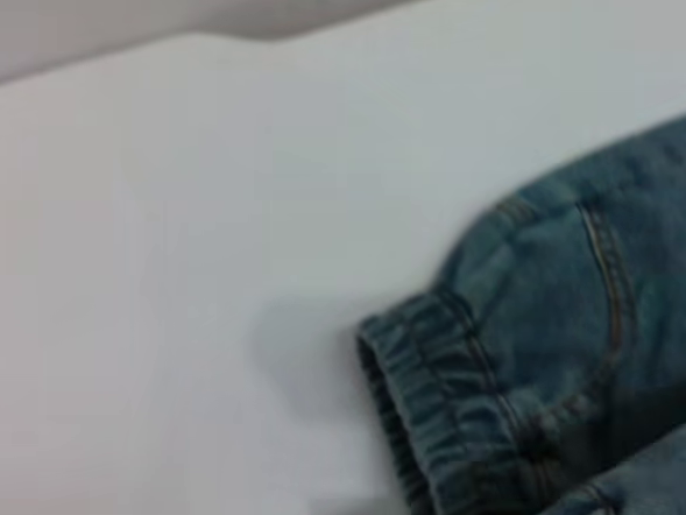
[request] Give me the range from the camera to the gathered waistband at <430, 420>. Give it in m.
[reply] around 0.281 meters
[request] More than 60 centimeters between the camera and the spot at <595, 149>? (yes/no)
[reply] no
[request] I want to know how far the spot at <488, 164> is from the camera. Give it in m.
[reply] around 0.354 meters
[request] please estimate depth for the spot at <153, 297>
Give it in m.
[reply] around 0.327 meters
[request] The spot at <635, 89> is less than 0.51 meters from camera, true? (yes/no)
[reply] yes
